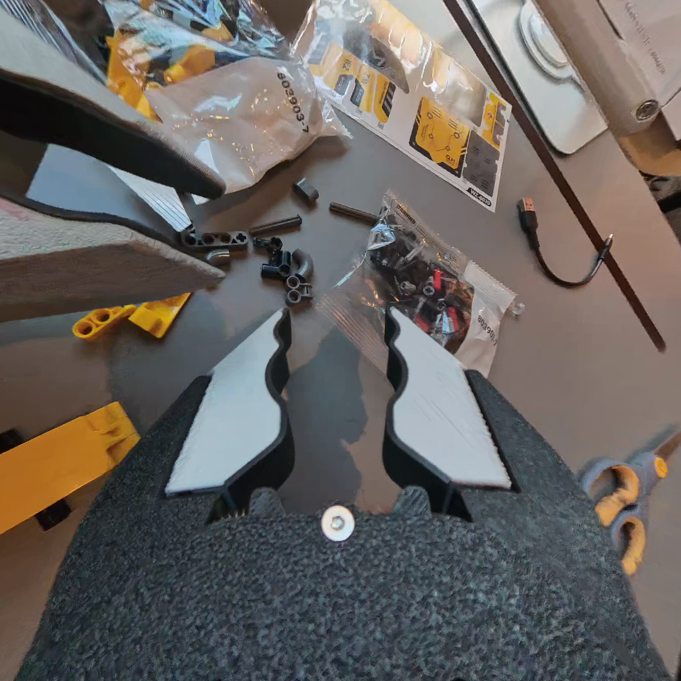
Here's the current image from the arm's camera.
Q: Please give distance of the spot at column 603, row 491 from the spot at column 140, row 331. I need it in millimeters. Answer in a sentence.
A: The estimated distance from the spot at column 140, row 331 to the spot at column 603, row 491 is 358 mm.
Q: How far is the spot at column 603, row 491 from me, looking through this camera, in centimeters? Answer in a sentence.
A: Looking through the camera, the spot at column 603, row 491 is about 24.1 cm away.
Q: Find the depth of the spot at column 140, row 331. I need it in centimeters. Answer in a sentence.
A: From where the picture was taken, the spot at column 140, row 331 is about 13.3 cm away.
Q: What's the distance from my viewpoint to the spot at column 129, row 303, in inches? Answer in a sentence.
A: Along the camera's viewing axis, the spot at column 129, row 303 is 2.8 in out.
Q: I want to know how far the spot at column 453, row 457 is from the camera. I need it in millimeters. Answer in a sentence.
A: The range from the camera to the spot at column 453, row 457 is 68 mm.
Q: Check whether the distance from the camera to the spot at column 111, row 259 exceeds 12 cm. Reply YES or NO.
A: NO.
